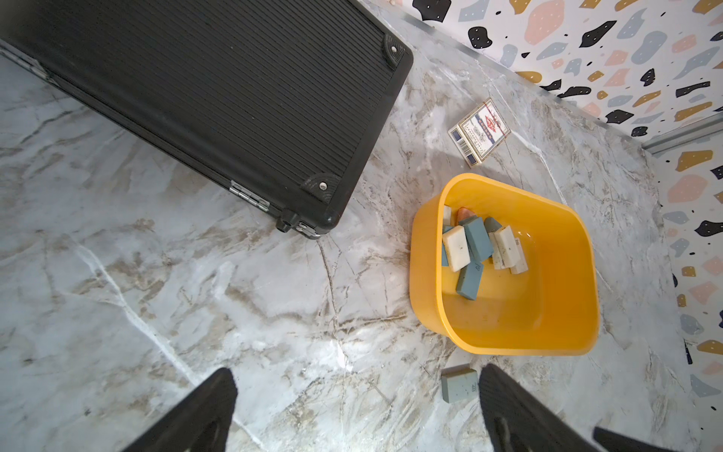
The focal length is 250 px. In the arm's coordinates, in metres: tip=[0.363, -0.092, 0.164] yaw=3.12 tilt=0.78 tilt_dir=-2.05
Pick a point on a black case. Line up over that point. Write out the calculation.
Black case: at (195, 98)
Going straight down, the gripper lands at: (291, 329)
Error right in the picture ≈ -0.083 m
Error up in the picture ≈ 0.154 m
Picture right, in the arm's axes = (cos(yaw), sin(yaw)) = (cos(3.12), sin(3.12)) = (-1.000, 0.022)
Picture up, in the arm's axes = (-sin(yaw), cos(yaw)) = (-0.022, -1.000)
Move = error right × picture right + error up × picture up = -0.083 × (-1.000, 0.022) + 0.154 × (-0.022, -1.000) = (0.080, -0.156) m
New position = tip + move = (0.363, -0.092) + (0.080, -0.156) = (0.443, -0.248) m
Length of the move = √(0.080² + (-0.156)²) = 0.175 m
Lined up already (within 0.02 m)? 0.175 ≥ 0.02, so no
